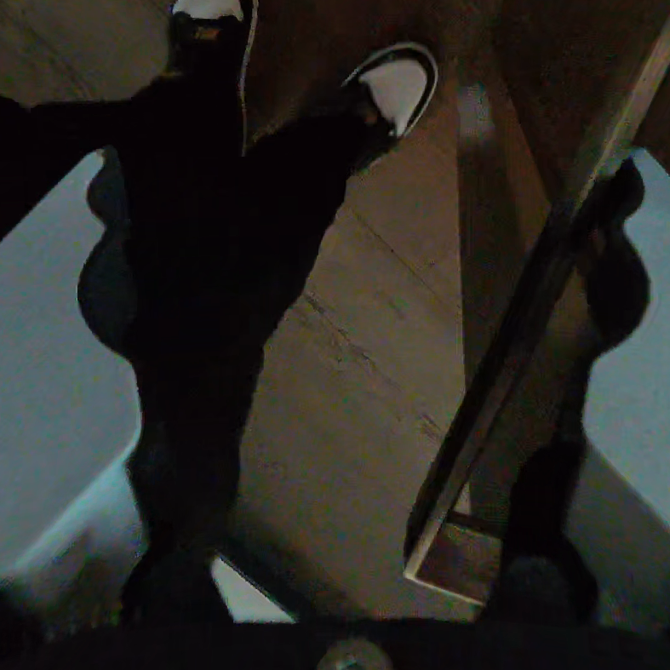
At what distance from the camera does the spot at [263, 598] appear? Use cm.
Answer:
140.0
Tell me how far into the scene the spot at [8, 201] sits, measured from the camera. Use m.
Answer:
0.294
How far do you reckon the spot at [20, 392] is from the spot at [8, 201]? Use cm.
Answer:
24.8
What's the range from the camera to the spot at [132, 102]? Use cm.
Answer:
67.9
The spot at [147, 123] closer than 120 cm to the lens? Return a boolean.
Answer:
True
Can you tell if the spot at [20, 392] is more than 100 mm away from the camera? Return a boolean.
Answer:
False
